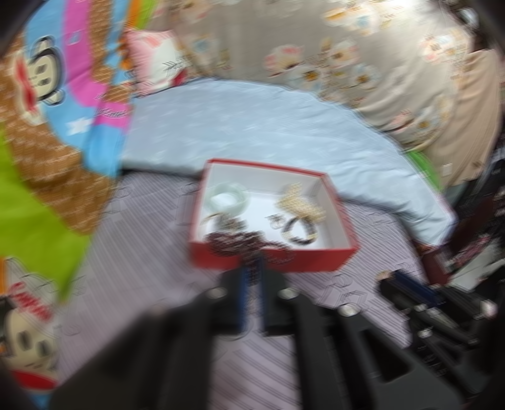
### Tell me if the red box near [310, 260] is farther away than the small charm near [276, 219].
Nope.

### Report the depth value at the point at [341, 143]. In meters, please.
0.609

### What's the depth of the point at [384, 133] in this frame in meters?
0.979

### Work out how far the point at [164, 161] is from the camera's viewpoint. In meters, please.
0.354

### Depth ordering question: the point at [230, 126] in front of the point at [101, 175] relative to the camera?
Nope.

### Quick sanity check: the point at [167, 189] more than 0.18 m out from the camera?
Yep.

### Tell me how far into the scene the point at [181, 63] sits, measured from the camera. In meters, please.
0.745

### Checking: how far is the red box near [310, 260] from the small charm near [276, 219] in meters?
0.111

